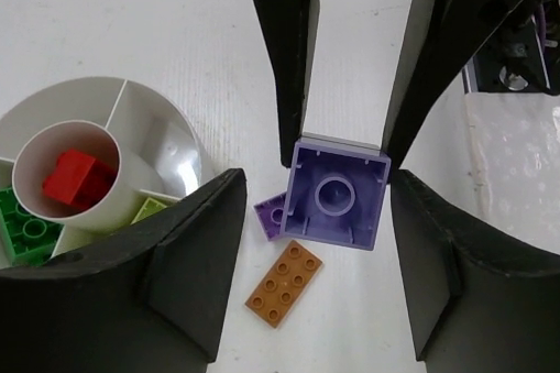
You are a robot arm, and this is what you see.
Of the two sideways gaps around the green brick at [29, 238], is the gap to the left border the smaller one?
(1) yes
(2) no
(1)
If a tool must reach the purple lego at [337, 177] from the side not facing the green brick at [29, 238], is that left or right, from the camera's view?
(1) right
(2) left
(1)
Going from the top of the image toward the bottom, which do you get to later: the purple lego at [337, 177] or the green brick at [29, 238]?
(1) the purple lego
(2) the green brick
(2)
